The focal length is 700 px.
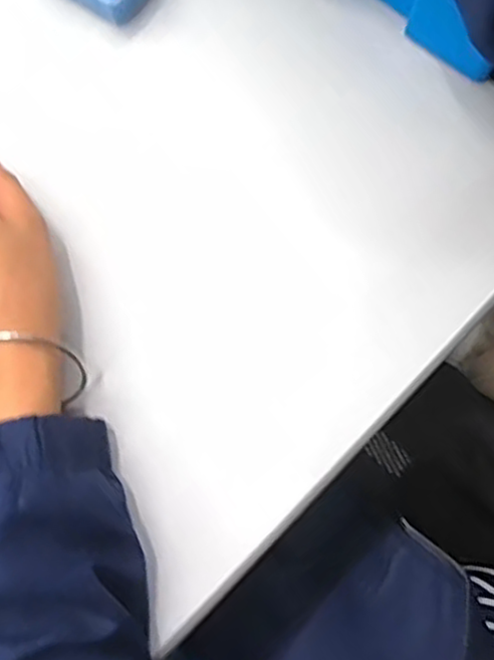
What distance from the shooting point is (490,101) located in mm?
412

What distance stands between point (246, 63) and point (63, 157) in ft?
0.427

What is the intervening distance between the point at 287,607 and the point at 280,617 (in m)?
0.012

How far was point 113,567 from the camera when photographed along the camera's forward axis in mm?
325

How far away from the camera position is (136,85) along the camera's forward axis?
1.403 ft

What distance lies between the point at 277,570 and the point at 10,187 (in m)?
0.283

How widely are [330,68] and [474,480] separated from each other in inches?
11.42

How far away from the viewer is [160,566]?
36.8 cm

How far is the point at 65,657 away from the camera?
0.988ft

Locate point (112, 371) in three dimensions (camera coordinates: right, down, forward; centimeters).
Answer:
(-7.2, 2.1, 38.4)

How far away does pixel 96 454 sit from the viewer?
1.131 feet

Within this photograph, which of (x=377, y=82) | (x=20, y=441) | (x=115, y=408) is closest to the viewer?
(x=20, y=441)

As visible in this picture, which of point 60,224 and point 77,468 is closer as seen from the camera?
point 77,468

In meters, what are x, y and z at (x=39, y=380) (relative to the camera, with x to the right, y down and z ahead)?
(-0.096, 0.022, 0.331)

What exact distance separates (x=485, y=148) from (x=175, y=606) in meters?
0.308

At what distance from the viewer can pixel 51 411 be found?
330mm

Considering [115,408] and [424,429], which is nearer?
[115,408]

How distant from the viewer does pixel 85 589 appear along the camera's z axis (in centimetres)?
31.0

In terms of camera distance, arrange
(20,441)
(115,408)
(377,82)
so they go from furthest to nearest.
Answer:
(377,82) > (115,408) > (20,441)

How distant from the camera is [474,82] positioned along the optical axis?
1.353 feet

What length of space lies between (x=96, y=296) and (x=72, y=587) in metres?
0.150

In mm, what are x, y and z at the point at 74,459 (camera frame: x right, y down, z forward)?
(-78, 58, 330)

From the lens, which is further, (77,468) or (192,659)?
(192,659)
